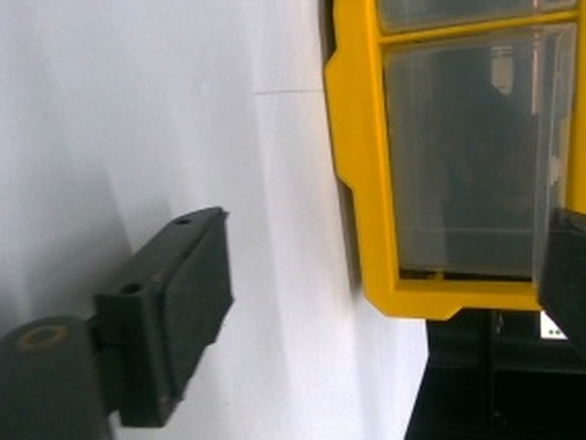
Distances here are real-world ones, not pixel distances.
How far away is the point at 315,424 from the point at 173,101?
146mm

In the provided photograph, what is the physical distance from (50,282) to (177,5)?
0.076 m

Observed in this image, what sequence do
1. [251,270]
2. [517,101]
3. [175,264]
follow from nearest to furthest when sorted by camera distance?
1. [175,264]
2. [251,270]
3. [517,101]

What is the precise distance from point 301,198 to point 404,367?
0.725 feet

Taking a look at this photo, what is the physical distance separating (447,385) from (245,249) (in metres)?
1.171

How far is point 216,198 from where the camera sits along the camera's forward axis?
134 millimetres

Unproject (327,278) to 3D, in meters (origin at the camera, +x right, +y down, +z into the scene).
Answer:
(0.017, 0.027, 0.207)

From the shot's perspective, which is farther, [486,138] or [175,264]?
[486,138]

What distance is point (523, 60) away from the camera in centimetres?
17.7

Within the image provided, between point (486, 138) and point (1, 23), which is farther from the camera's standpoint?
point (486, 138)

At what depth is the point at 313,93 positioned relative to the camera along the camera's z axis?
0.194 m

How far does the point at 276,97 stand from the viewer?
16.5cm

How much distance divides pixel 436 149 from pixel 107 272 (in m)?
0.157

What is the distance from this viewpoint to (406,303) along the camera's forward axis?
0.219 metres

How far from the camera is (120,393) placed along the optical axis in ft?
0.212

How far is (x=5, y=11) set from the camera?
0.269 ft

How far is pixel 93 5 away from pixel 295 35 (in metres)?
0.096

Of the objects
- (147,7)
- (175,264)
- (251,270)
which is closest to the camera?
(175,264)

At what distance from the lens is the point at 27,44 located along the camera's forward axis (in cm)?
8.6

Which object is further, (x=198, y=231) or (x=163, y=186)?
(x=163, y=186)

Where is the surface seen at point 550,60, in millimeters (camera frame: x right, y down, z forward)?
(103, -64, 168)

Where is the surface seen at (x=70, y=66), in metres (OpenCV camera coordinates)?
(-0.043, -0.030, 0.093)

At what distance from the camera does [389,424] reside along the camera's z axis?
0.303 meters
